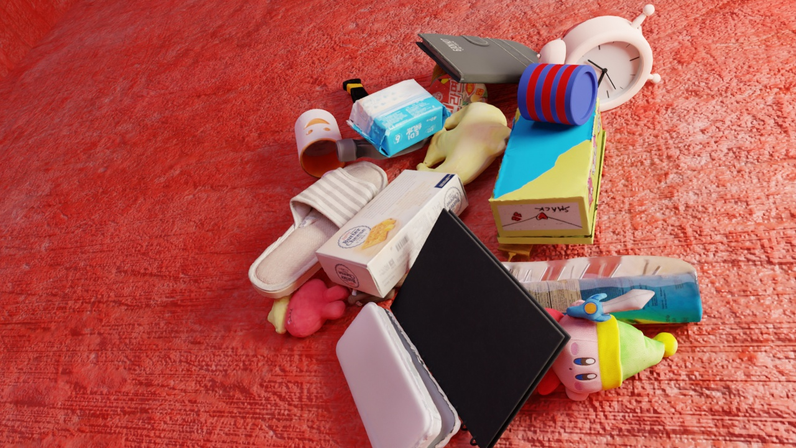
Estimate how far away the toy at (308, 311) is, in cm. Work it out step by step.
Edge pixels: (275, 330), (346, 288)
Physical size ~ 11.7 cm
Size in pixels = sqrt((346 - 275)**2 + (330 - 288)**2) = 82 px
Focal length ~ 570 px
Depth = focal length * physical size / size in pixels = 570 * 11.7 / 82 = 81.3 cm
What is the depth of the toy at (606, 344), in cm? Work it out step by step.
Edge pixels: (538, 393), (654, 293)
Physical size ~ 15.7 cm
Size in pixels = sqrt((654 - 538)**2 + (393 - 293)**2) = 153 px
Depth = focal length * physical size / size in pixels = 570 * 15.7 / 153 = 58.5 cm
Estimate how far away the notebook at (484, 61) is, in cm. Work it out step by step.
Edge pixels: (417, 45), (536, 53)
Physical size ~ 19.5 cm
Size in pixels = sqrt((536 - 417)**2 + (53 - 45)**2) = 119 px
Depth = focal length * physical size / size in pixels = 570 * 19.5 / 119 = 93.4 cm
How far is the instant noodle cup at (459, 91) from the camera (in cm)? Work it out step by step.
Edge pixels: (431, 78), (487, 101)
Physical size ~ 10.3 cm
Size in pixels = sqrt((487 - 431)**2 + (101 - 78)**2) = 61 px
Depth = focal length * physical size / size in pixels = 570 * 10.3 / 61 = 96.2 cm
